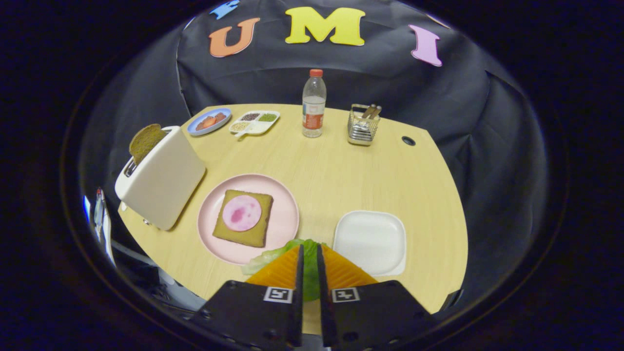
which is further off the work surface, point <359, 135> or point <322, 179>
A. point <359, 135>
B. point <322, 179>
A

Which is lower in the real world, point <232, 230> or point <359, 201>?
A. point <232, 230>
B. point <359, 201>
B

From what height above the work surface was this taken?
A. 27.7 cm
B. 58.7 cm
A

